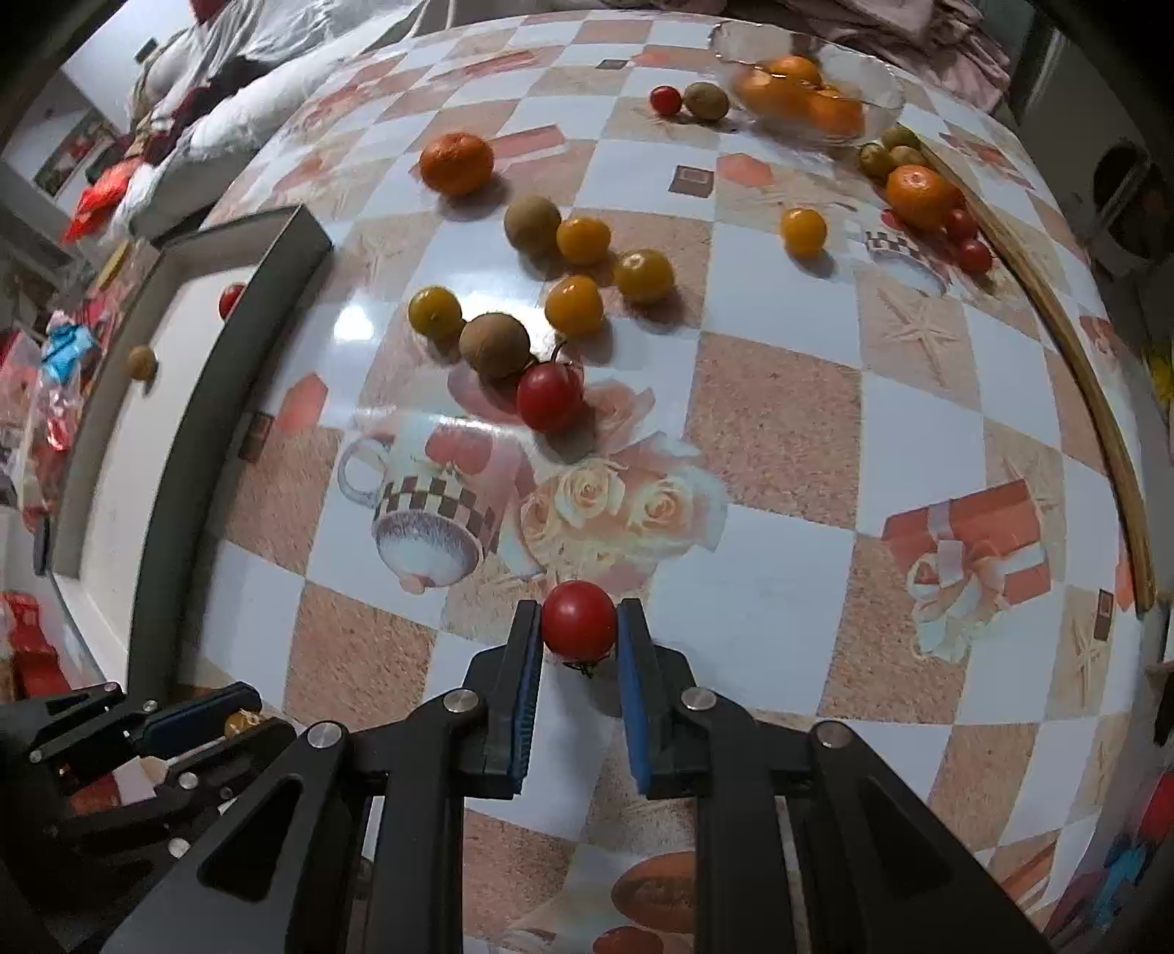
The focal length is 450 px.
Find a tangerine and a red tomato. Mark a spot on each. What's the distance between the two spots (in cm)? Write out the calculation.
Tangerine: at (456, 164), depth ≈ 16.7 cm
Red tomato: at (549, 395), depth ≈ 13.8 cm
Gap in the image plane ≈ 13.8 cm
Depth gap = 16.7 - 13.8 = 2.9 cm
Total distance = √(gap in the image plane² + depth gap²) = √(13.8² + 2.9²) = 14.1 cm
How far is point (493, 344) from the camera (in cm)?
14.4
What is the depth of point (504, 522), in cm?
15.0
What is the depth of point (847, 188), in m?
0.163
